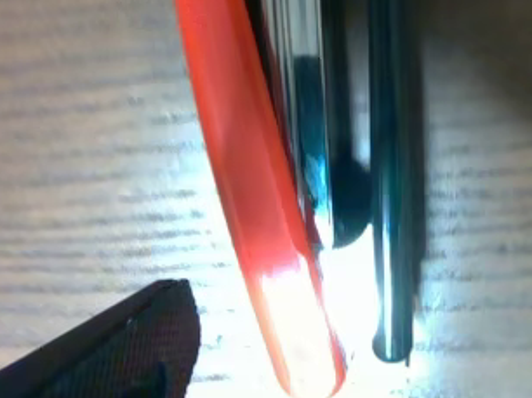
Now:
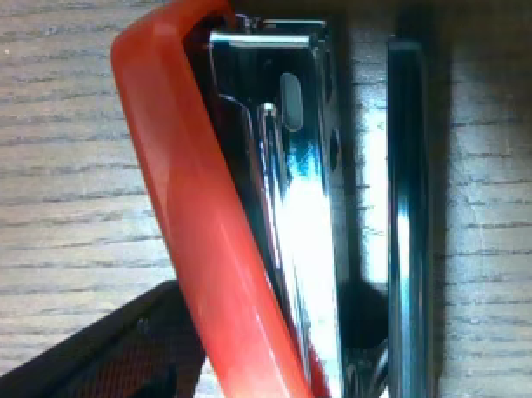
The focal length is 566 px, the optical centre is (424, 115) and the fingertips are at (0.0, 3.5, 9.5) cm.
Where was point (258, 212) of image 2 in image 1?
[266, 43]
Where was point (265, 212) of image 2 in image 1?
[271, 44]
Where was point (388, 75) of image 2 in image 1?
out of view
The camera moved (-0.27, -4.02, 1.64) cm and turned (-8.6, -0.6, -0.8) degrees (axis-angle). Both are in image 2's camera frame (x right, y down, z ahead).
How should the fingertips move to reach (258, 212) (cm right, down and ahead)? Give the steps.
Match in image 1: (266, 43)
Lens distortion: small
Without the rotation = (266, 43) rotated by (8.6, 0.6, 0.8) degrees = (269, -48)
Shift in y = -48 - 212 = -260 px
Pixels from centre = -48 - 115 = -163 px
Depth = (focal length * move down - pixels from centre * move ahead) / shift = (566 * (-4.02) - (-163) * 1.64) / (-260) = (-2275.32 - (-267.32)) / (-260) = -2008 / (-260) = 7.7 cm
Right of the camera = (x - centre x) * depth / focal length = (258 - 424) * 7.7 / 566 = -2.3 cm
Down from the camera = (y - centre y) * depth / focal length = (212 - 115) * 7.7 / 566 = 1.3 cm
From the fingertips = (right, down, depth) - fingertips = (-2.3, 1.3, 7.7) - (0.0, 3.5, 9.5) = (-2.3, -2.2, -1.8) cm
Between the fingers? no
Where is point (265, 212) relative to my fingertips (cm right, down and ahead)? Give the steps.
Match in image 1: (271, 44)
Lens distortion: small
Without the rotation = (271, 44) rotated by (8.6, 0.6, 0.8) degrees = (274, -46)
Shift in y = -46 - 212 = -258 px
Pixels from centre = -46 - 115 = -161 px
Depth = (focal length * move down - pixels from centre * move ahead) / shift = (566 * (-4.02) - (-161) * 1.64) / (-258) = (-2275.32 - (-264.04)) / (-258) = -2011.28 / (-258) = 7.8 cm
Right of the camera = (x - centre x) * depth / focal length = (265 - 424) * 7.8 / 566 = -2.2 cm
Down from the camera = (y - centre y) * depth / focal length = (212 - 115) * 7.8 / 566 = 1.3 cm
From the fingertips = (right, down, depth) - fingertips = (-2.2, 1.3, 7.8) - (0.0, 3.5, 9.5) = (-2.2, -2.2, -1.7) cm
Between the fingers? no
